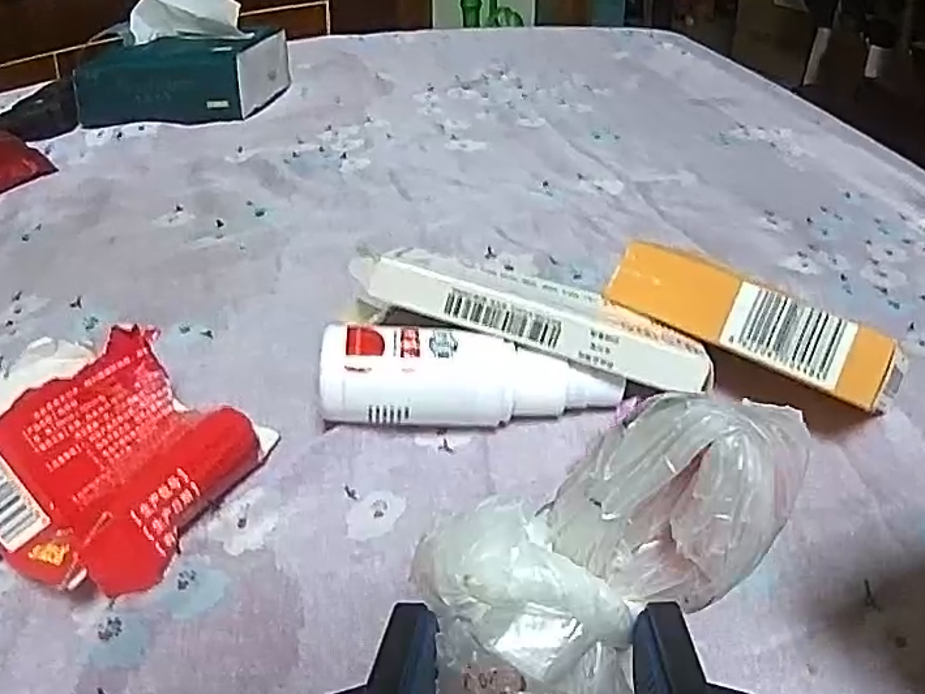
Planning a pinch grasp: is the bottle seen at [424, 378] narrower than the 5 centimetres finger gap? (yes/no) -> yes
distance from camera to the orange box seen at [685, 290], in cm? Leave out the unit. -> 26.2
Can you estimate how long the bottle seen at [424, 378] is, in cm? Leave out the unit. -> 9.2
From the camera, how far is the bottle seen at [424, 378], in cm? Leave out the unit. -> 23.1
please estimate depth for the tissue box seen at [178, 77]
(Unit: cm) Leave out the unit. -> 46.5
